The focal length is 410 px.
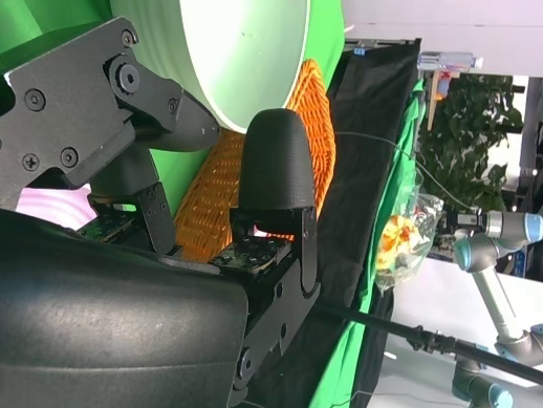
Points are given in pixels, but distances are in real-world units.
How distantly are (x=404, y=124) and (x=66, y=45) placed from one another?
1142mm

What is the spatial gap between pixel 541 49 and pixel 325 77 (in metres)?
2.524

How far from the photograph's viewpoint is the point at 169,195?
0.379 m

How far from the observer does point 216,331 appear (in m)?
0.095

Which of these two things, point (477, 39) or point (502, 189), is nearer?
point (477, 39)

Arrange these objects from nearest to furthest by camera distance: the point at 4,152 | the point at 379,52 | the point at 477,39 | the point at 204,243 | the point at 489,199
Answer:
the point at 4,152
the point at 204,243
the point at 379,52
the point at 477,39
the point at 489,199

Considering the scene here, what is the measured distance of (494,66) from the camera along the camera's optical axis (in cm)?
278.6

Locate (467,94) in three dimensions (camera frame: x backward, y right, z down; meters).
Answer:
(-4.959, 2.358, -1.319)

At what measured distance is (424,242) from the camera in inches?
43.25

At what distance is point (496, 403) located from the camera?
50.66 inches

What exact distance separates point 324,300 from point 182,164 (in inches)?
25.41

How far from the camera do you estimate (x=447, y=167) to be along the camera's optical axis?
4791 millimetres

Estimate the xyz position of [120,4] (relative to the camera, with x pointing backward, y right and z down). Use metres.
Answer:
(-0.257, -0.099, -0.130)

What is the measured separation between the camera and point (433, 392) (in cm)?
164.2

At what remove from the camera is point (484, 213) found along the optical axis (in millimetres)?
1217

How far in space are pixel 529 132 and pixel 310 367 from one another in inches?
232.38

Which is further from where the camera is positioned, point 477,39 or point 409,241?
point 477,39

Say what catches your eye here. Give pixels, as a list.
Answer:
- bowl (218,27)
